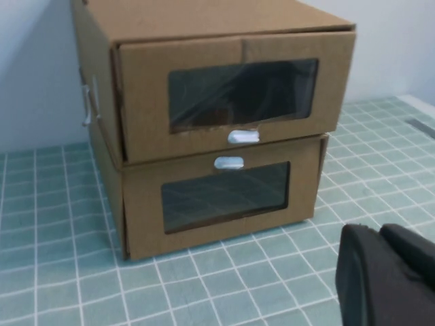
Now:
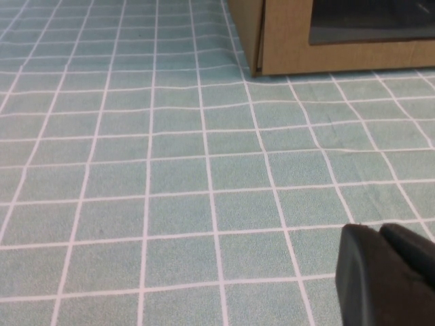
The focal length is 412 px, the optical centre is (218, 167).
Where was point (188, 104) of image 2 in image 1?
[68, 303]
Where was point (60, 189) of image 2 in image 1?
out of view
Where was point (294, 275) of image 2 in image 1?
out of view
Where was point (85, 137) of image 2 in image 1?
out of view
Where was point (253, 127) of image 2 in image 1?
[125, 319]
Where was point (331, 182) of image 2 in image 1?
out of view
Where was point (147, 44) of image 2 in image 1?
[28, 232]
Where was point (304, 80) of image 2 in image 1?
[167, 257]
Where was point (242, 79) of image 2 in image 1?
[115, 265]
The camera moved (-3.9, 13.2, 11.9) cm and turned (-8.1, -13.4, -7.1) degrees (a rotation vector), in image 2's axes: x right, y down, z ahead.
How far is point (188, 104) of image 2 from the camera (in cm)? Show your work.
Same point in image 1: (68, 303)
Lens distortion: small
Corrected for the turn = (68, 303) rotated by (8.1, 13.4, 7.1) degrees = (163, 223)
Parallax in y = 223 - 104 = 119 px
Pixels from centre = 223 - 167 = 56 px
Depth = (focal length * move down - pixels from centre * move ahead) / parallax = (412 * 13.2 - 56 * 11.9) / 119 = (5438.4 - 666.4) / 119 = 4772 / 119 = 40.1 cm
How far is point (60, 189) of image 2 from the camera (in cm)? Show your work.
Same point in image 1: out of view, so can't triangulate
Depth by eye: about 31.6 cm
